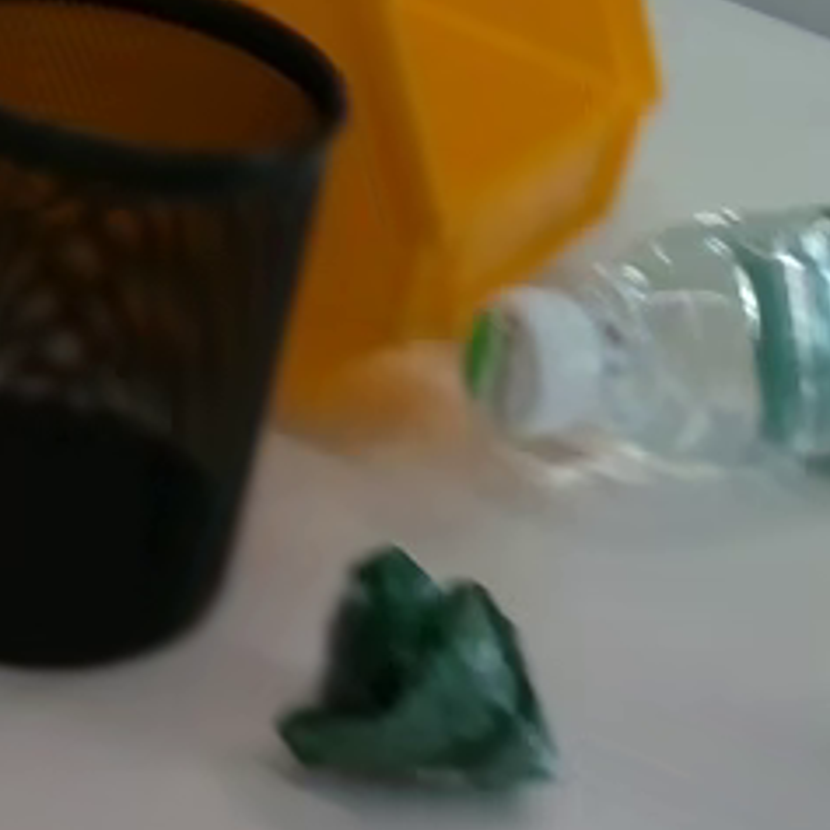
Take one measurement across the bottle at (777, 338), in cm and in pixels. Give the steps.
Actual size ≈ 5.9 cm
Edges: (768, 215), (787, 463)
Size in pixels = √((787 − 768)² + (463 − 215)²) = 249 px
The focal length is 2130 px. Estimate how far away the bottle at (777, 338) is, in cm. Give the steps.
Distance from the camera = focal length × actual size ÷ size in pixels = 2130 × 5.9 ÷ 249 = 50.5 cm
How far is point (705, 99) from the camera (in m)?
0.755
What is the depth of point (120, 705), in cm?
37.8
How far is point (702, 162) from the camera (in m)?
0.701
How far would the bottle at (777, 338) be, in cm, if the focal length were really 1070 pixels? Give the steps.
Distance from the camera = focal length × actual size ÷ size in pixels = 1070 × 5.9 ÷ 249 = 25.4 cm
